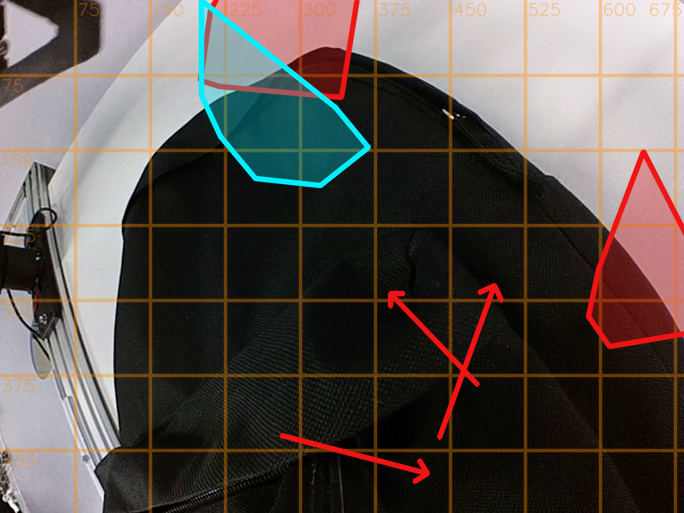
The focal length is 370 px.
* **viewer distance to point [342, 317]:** 0.098 metres
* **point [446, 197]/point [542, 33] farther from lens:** point [542, 33]
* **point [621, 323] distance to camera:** 0.086 metres
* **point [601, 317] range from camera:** 0.089 metres
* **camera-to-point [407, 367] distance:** 0.082 metres
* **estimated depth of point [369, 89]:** 0.159 metres
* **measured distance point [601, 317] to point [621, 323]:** 0.007 metres
